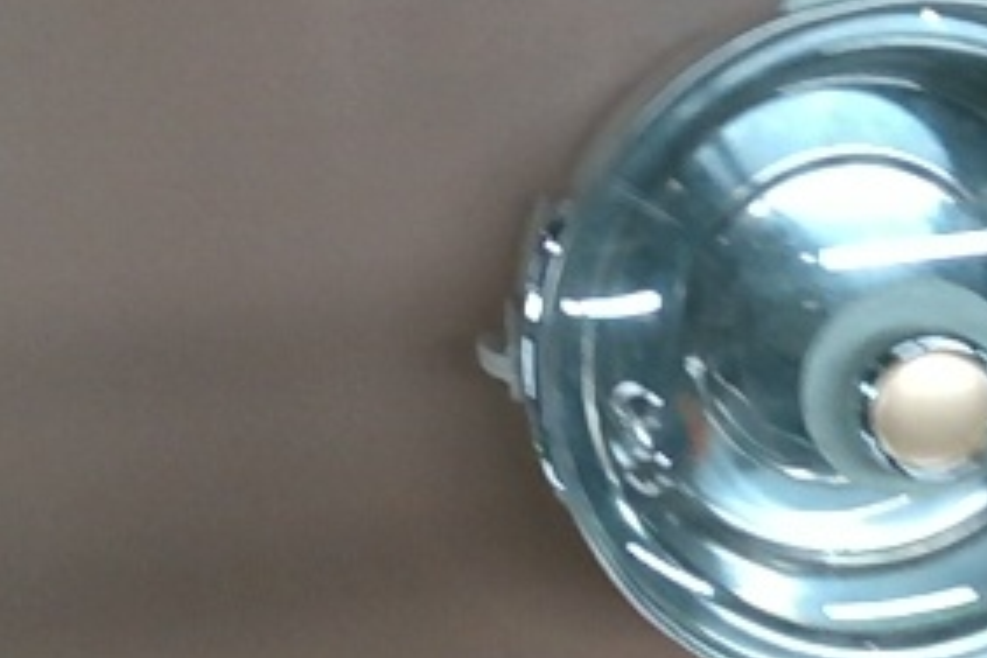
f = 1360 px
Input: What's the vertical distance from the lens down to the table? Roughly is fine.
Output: The camera is at 56 cm.
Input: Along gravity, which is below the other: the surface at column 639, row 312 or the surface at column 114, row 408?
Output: The surface at column 114, row 408 is lower.
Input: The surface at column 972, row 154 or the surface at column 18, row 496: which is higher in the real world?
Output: The surface at column 972, row 154 is higher.
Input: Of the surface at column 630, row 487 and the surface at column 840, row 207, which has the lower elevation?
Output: The surface at column 840, row 207 is lower.
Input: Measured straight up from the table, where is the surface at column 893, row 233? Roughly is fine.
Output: It's 5 cm up.
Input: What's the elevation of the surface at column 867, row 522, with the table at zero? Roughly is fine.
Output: Its height is 8 cm.
